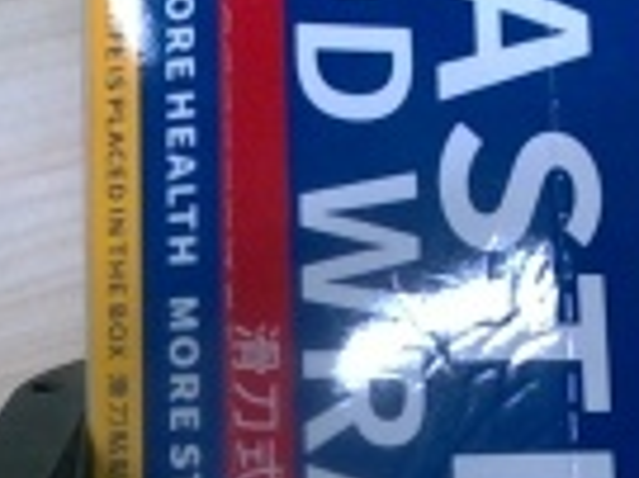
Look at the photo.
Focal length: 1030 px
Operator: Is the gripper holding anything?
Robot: It's not clear; a dark piece at the lower left, perhaps a gripper finger, appears beside the box, but no grip can be seen.
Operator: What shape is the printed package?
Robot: It looks like a box with straight edges, though only part of it is in view.
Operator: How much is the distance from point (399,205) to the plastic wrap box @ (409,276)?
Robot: I'd say 0.6 cm.
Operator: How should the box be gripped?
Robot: Gently, to avoid crushing it.
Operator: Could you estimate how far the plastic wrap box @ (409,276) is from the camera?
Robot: The plastic wrap box @ (409,276) sits about 8.9 cm away.
